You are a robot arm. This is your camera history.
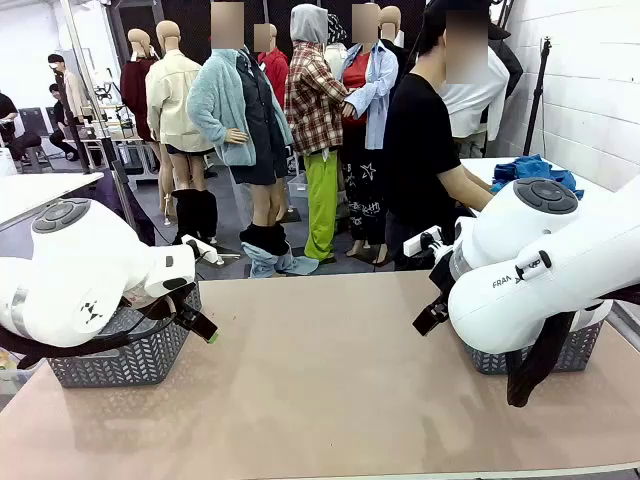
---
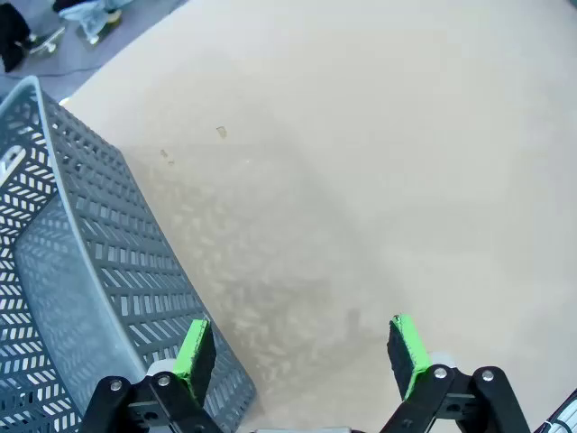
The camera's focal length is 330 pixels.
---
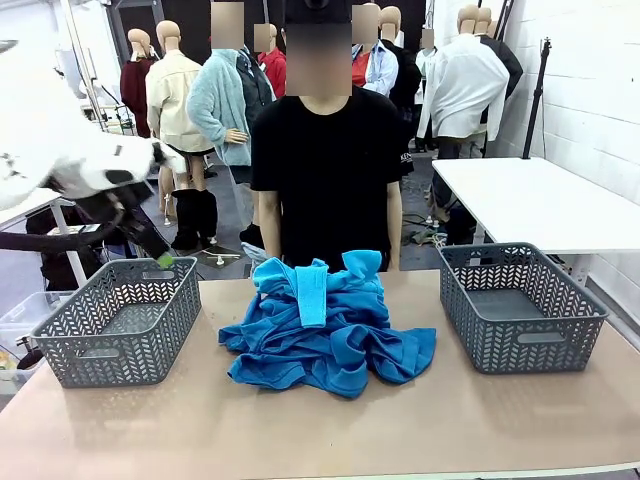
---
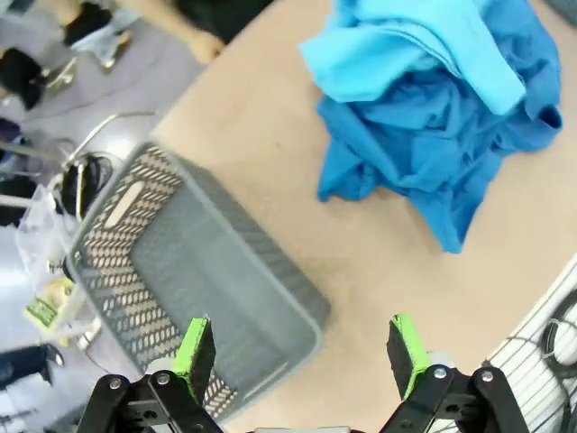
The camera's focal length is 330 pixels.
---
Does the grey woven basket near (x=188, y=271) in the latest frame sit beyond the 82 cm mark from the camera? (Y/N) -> N
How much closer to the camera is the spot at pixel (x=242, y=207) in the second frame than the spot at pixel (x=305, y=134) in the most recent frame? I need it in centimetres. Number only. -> 16.2
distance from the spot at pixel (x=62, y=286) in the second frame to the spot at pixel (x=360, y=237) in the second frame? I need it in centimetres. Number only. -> 29.2
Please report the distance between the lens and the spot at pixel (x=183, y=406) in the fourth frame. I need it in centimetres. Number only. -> 7.9
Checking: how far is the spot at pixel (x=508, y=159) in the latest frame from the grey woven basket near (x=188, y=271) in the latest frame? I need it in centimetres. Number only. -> 46.9
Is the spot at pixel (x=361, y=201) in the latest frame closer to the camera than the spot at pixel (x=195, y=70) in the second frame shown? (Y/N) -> N
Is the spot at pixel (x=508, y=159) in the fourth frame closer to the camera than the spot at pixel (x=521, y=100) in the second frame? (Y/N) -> N
